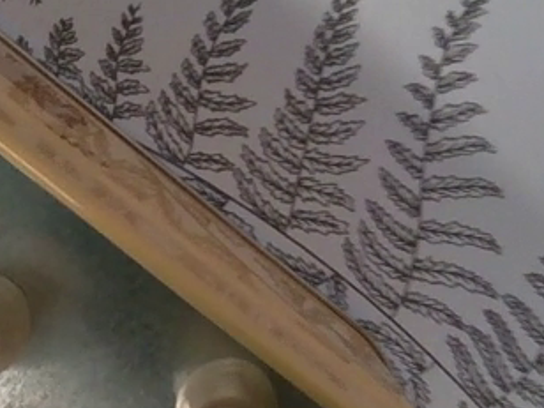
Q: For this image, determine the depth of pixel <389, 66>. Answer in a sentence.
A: The depth of pixel <389, 66> is 0.135 metres.
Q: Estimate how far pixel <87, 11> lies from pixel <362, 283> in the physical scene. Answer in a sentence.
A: In the real scene, pixel <362, 283> and pixel <87, 11> are separated by 0.068 metres, point to point.
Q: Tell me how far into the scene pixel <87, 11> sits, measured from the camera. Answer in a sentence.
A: Along the camera's viewing axis, pixel <87, 11> is 0.129 metres out.
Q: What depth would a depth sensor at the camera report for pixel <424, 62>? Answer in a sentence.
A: Along the camera's viewing axis, pixel <424, 62> is 0.135 metres out.
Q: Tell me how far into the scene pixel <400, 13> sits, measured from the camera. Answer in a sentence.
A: In this image, the depth of pixel <400, 13> is roughly 0.134 metres.
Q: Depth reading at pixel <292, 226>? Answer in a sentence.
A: Pixel <292, 226> has a depth from the camera of 0.136 metres.
